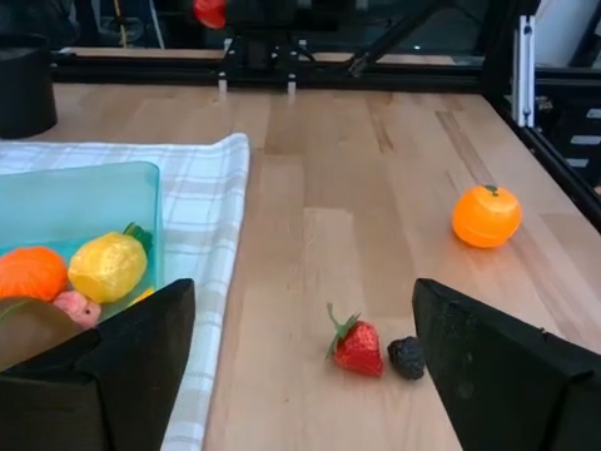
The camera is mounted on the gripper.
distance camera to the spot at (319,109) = 58cm.
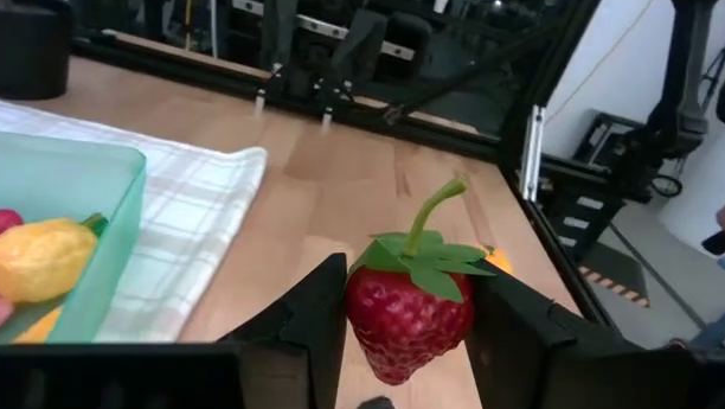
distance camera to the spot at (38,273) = 21cm.
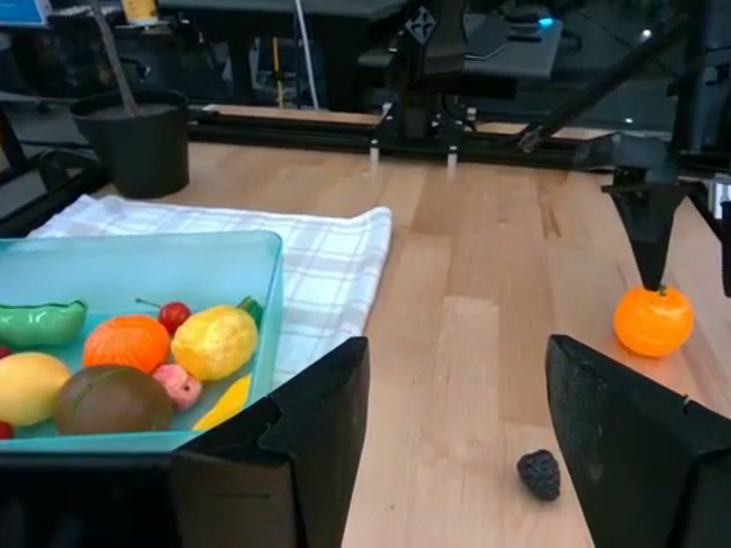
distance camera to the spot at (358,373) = 9cm.
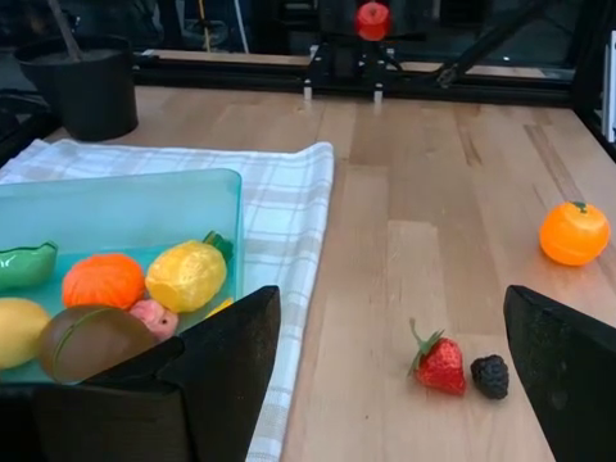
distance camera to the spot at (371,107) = 61cm.
